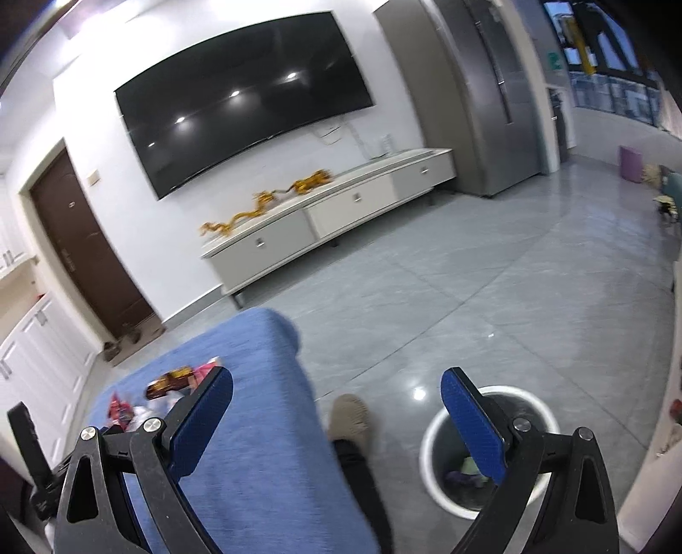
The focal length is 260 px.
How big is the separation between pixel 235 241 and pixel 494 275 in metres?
1.302

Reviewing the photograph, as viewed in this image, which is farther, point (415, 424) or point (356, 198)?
point (356, 198)

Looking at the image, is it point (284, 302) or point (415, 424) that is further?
point (284, 302)

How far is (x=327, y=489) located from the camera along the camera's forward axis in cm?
22.8

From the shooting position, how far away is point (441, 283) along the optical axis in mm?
1090

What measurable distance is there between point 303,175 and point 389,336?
1.210 meters

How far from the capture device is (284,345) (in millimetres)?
439

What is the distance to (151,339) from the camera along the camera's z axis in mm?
1657

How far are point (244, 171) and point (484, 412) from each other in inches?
66.81

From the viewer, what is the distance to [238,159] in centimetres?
137.1

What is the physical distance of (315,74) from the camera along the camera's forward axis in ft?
3.996

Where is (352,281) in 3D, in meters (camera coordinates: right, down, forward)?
(0.075, -0.079, 1.338)

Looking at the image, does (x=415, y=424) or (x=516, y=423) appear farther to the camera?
(x=415, y=424)

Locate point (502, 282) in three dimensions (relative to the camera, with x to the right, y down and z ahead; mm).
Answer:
(696, -58, 949)

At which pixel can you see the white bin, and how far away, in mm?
[431, 465], 343 mm

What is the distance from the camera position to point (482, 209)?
1500mm

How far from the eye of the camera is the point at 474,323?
2.806 feet

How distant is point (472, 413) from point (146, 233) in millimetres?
1824
